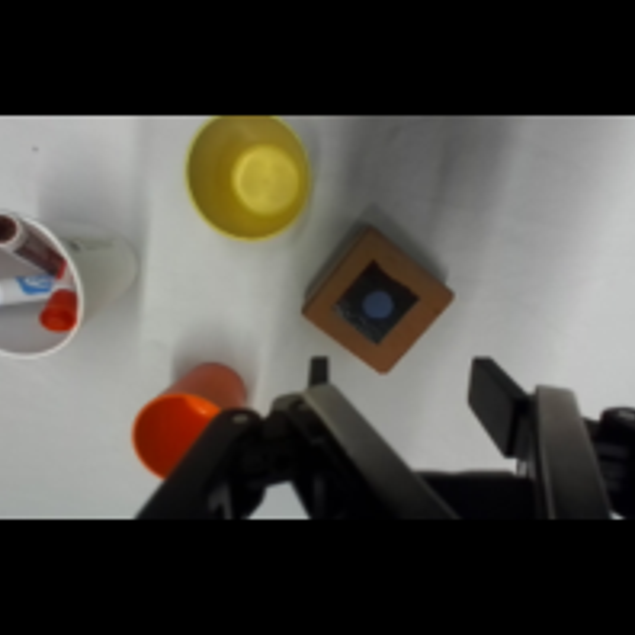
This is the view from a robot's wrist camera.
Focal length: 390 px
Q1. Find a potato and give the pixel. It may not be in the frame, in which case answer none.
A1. none

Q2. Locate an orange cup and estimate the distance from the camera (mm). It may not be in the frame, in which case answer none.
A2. (181, 428), 362 mm

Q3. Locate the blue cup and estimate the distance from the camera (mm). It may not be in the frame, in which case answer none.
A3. none

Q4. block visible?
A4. yes

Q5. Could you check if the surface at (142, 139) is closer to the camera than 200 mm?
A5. no

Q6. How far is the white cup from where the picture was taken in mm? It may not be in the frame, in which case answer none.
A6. 275 mm

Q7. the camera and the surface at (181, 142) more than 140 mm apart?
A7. yes

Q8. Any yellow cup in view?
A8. yes

